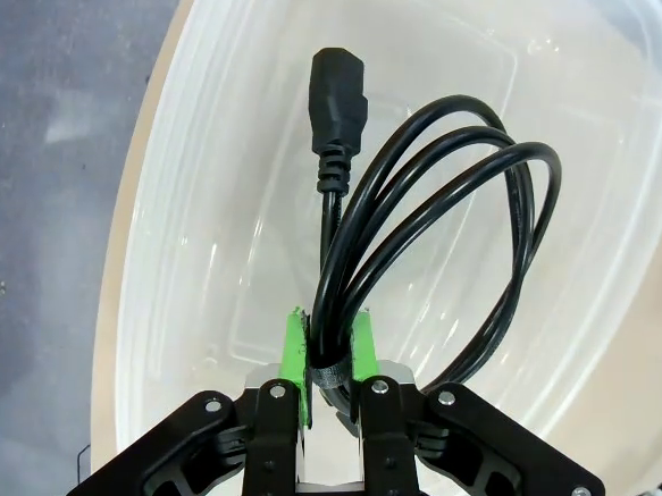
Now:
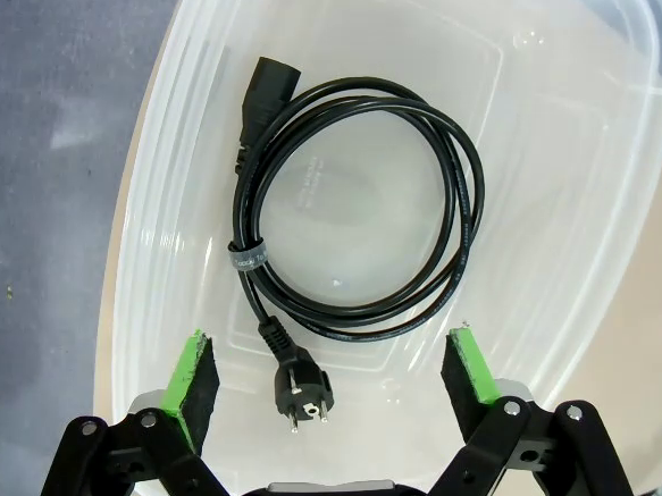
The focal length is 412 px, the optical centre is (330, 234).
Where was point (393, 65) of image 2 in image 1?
[406, 69]
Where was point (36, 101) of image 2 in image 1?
[32, 94]
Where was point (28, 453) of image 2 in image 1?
[21, 448]
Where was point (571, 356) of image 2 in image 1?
[581, 370]
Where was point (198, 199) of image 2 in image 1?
[202, 205]
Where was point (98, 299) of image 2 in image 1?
[92, 294]
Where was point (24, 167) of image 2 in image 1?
[18, 161]
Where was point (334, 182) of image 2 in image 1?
hidden
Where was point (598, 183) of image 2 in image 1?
[613, 197]
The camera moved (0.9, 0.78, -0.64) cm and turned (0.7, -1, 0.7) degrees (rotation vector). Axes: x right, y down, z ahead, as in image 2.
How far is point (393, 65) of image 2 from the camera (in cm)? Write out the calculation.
In image 1: (406, 69)
Lens distortion: too large to triangulate
Depth by eye ≈ 22.7 cm
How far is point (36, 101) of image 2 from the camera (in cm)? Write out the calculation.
In image 1: (32, 94)
Lens distortion: too large to triangulate
Depth by eye ≈ 91.8 cm
